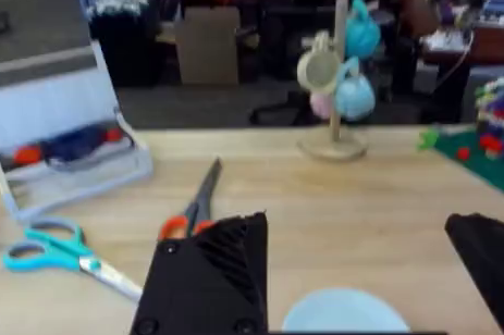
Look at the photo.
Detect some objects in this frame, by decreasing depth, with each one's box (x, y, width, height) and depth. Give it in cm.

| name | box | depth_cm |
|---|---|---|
| cardboard box | [174, 8, 67, 77] | 295.1 |
| beige toy cup | [297, 32, 45, 63] | 52.9 |
| blue toy teapot | [334, 57, 42, 64] | 52.7 |
| orange-handled scissors | [159, 159, 63, 81] | 47.6 |
| teal scissors | [2, 216, 141, 85] | 44.9 |
| light blue plate | [282, 288, 127, 44] | 37.3 |

